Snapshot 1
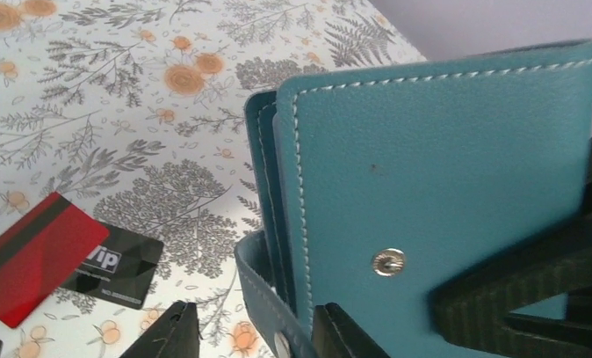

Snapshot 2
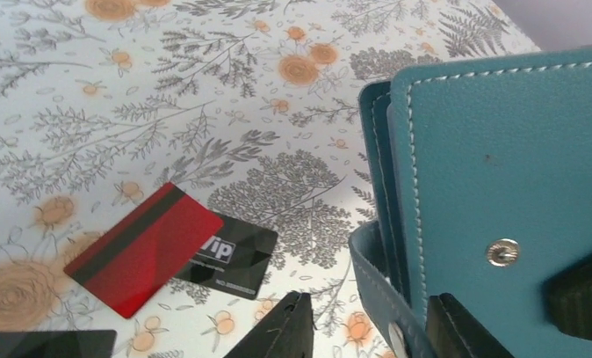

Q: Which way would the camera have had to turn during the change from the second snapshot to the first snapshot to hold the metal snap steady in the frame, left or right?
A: left
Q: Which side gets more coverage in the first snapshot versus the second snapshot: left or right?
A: right
